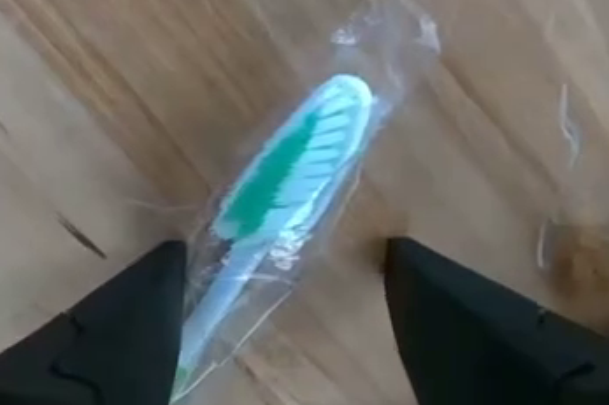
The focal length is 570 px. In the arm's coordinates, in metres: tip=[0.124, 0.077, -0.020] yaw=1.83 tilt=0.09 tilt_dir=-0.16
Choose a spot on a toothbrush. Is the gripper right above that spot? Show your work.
Toothbrush: pixel (276, 202)
Going straight down, the gripper lands at: (294, 256)
Offset right in the picture ≈ -0.004 m
Offset up in the picture ≈ 0.017 m
Picture right, in the arm's axes = (cos(yaw), sin(yaw)) = (cos(1.83), sin(1.83)) = (-0.256, 0.967)
Picture up, in the arm's axes = (-sin(yaw), cos(yaw)) = (-0.967, -0.256)
Move = offset right · picture right + offset up · picture up = -0.004 · (-0.256, 0.967) + 0.017 · (-0.967, -0.256) = (-0.015, -0.008) m
New position = tip + move = (0.124, 0.077) + (-0.015, -0.008) = (0.109, 0.069) m
Distance to move = √((-0.015)² + (-0.008)²) = 0.017 m
Lined up (within 0.02 m)? 0.017 < 0.02, so yes
